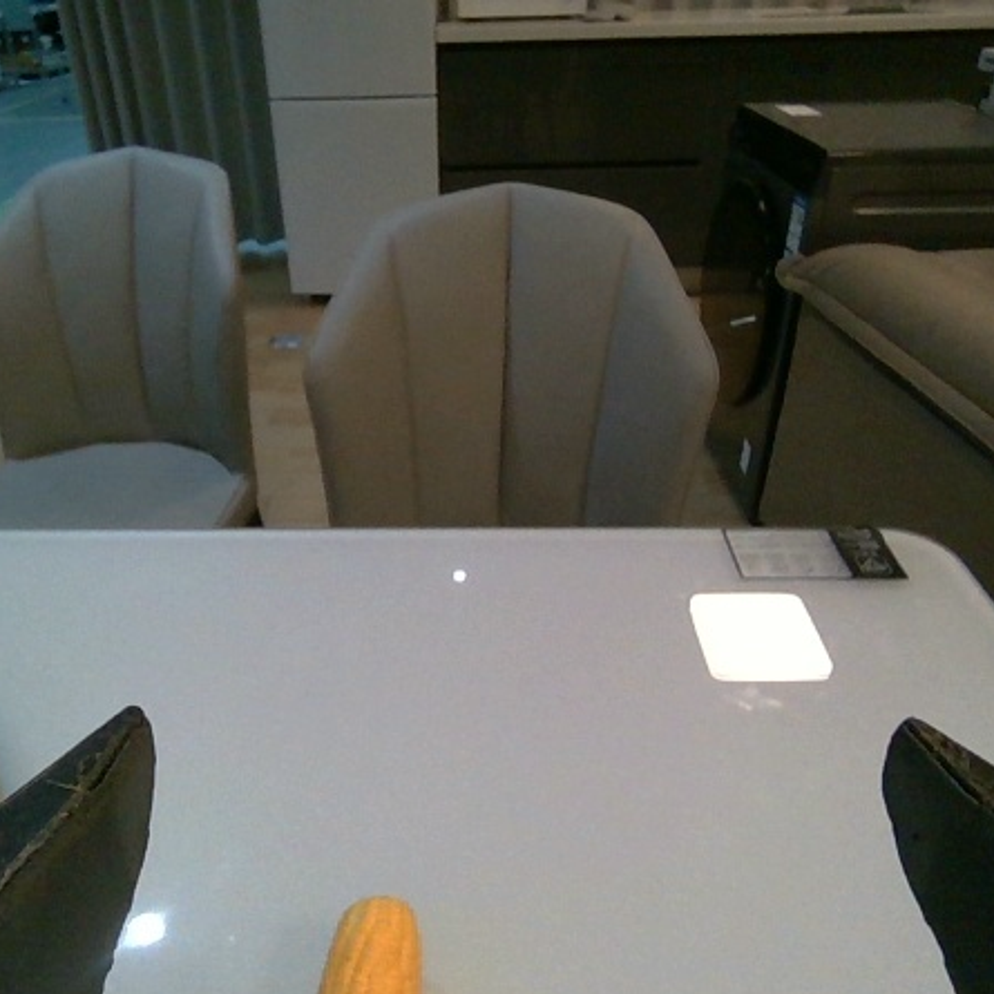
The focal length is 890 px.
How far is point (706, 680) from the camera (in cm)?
63.8
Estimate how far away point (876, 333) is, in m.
1.46
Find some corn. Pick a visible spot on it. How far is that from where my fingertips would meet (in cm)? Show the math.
Where the fingertips would meet: pixel (515, 746), depth ≈ 10.0 cm
Corn: pixel (367, 992), depth ≈ 37.1 cm
Ahead = object depth - fingertip depth = 37.1 - 10.0 = 27.1 cm
Right of the fingertips ≈ -4.0 cm
Down from the fingertips ≈ 16.5 cm
Straight-line distance = √(ahead² + right² + down²) = √(27.1² + (-4.0)² + 16.5²) = 32.0 cm
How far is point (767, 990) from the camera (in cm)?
43.6
